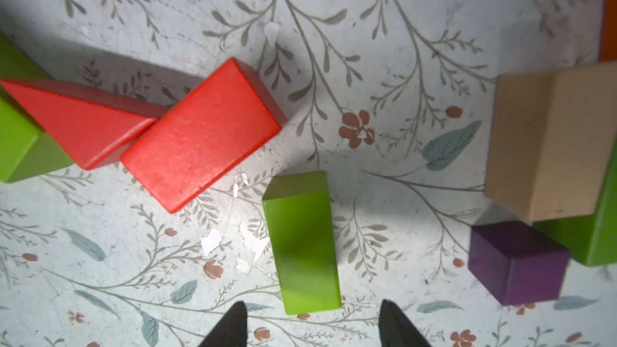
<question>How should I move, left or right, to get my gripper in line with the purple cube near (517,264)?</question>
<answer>right</answer>
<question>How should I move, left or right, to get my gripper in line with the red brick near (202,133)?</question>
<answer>left</answer>
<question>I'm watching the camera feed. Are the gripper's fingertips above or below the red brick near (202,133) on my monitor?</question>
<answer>below</answer>
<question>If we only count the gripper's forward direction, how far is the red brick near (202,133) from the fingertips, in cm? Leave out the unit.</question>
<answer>2.4</answer>
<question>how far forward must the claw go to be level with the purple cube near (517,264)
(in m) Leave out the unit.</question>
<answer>0.021</answer>
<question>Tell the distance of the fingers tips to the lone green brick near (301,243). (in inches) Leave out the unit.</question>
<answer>1.1</answer>
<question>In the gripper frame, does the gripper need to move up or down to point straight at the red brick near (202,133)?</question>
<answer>up</answer>
